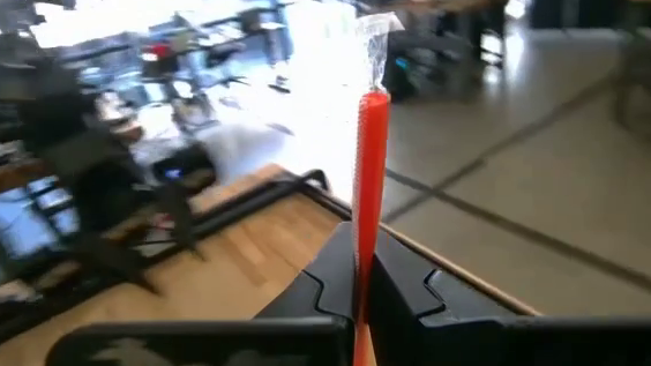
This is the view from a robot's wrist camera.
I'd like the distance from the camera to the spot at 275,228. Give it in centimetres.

Around 73.6 centimetres

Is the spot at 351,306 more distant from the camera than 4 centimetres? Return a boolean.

True

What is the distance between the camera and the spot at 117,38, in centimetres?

Around 376.7 centimetres

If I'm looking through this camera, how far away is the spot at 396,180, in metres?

Around 2.445 metres

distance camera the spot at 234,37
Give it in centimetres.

Around 437.0 centimetres

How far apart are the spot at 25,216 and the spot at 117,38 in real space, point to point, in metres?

Around 2.177 metres

